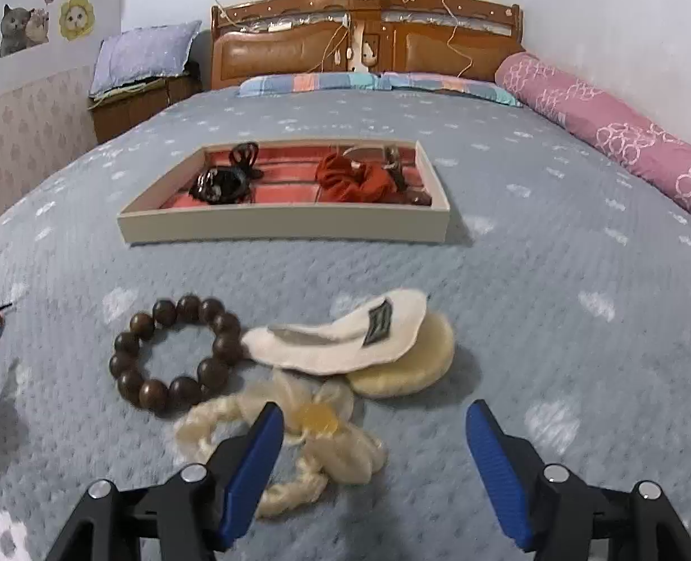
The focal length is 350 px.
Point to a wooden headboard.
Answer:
[366,41]

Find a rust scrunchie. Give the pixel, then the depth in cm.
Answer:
[355, 178], 34.9 cm

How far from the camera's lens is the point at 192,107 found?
120.9cm

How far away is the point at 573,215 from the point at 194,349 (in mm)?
431

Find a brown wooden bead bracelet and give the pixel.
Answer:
(175, 352)

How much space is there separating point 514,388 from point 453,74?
187.7 cm

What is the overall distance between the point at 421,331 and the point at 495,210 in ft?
0.82

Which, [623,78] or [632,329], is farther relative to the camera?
[623,78]

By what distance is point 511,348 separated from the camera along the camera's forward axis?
7.91 inches

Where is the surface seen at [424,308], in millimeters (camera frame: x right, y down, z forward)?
(39, 14, 166)

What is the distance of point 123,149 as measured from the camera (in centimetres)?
72.7

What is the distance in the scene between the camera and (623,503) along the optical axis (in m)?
0.05

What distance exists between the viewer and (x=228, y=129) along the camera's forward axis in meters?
0.77

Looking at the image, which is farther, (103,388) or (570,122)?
(570,122)

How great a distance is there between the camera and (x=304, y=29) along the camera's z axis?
5.047 feet

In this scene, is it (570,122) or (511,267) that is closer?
(511,267)

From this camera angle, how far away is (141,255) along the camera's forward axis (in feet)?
0.99

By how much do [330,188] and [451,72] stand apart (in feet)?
5.55

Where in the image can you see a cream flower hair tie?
(311,440)

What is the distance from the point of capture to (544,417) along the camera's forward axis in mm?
155

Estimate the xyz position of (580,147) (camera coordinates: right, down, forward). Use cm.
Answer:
(63.4, -39.0, 74.3)
